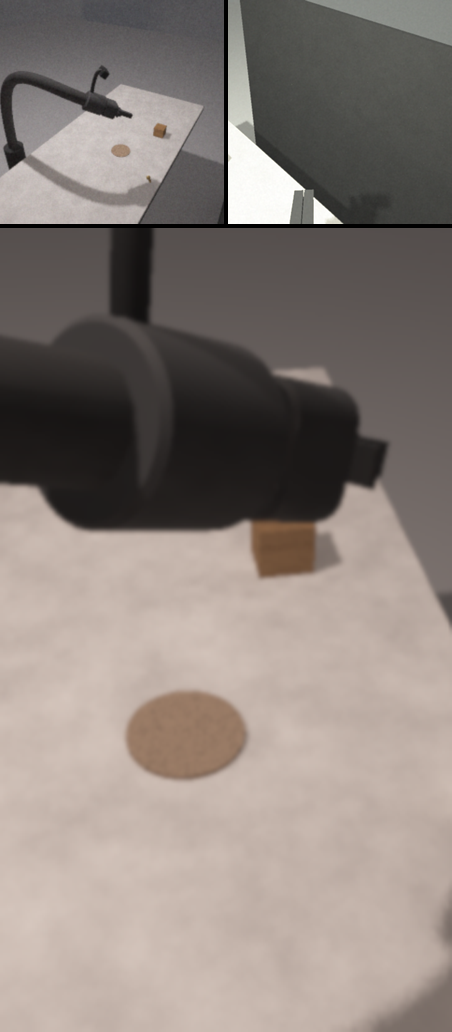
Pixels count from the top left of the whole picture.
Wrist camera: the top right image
The distance from the camera to pixel (372, 109) is 613 millimeters.
Looking through the camera, pixel (305, 22) is about 620 millimeters away.
The direct distance between pixel (372, 109) and pixel (318, 99) works out to 215 millimeters.
The segment joining pixel (236, 70) and pixel (444, 213) has a length of 2173 millimeters.
